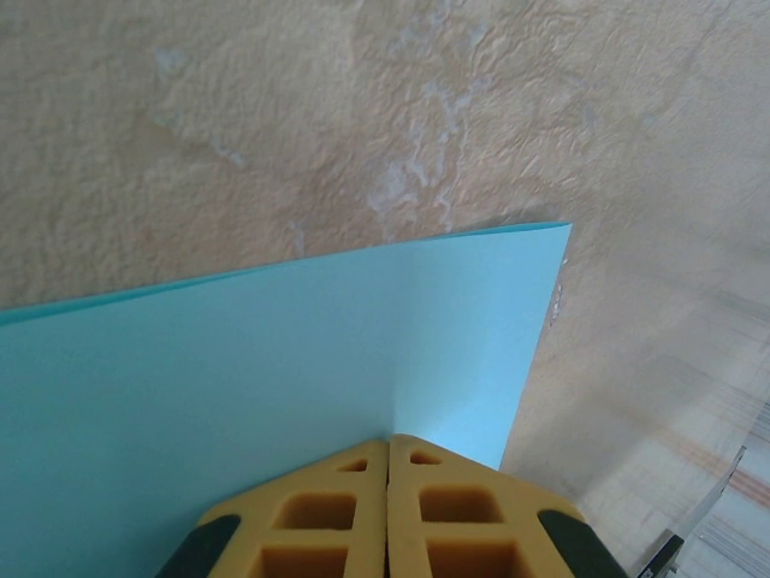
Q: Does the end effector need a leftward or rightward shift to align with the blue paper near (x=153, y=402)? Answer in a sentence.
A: Measured against the claw, the blue paper near (x=153, y=402) lies left.
